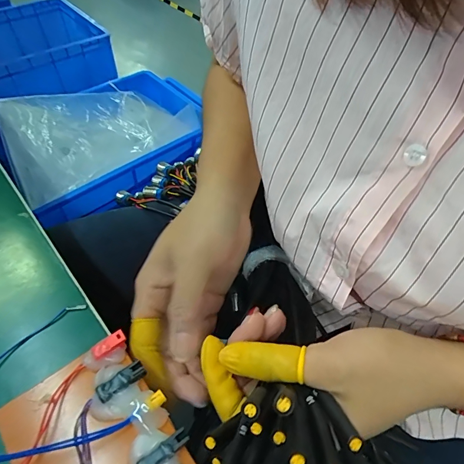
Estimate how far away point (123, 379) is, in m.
0.196
